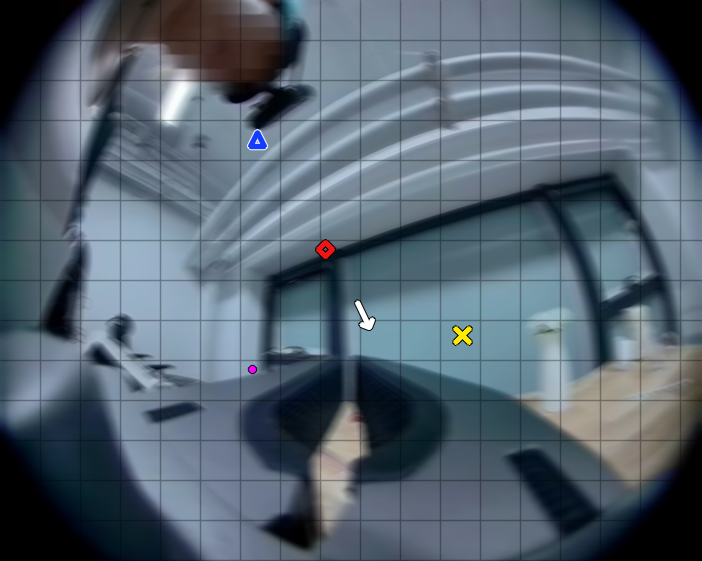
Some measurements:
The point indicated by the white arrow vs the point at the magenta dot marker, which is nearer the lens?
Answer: the point indicated by the white arrow
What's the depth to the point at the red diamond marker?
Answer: 1.33m
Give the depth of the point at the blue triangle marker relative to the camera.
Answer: 1.50m
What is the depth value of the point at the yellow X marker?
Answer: 0.79m
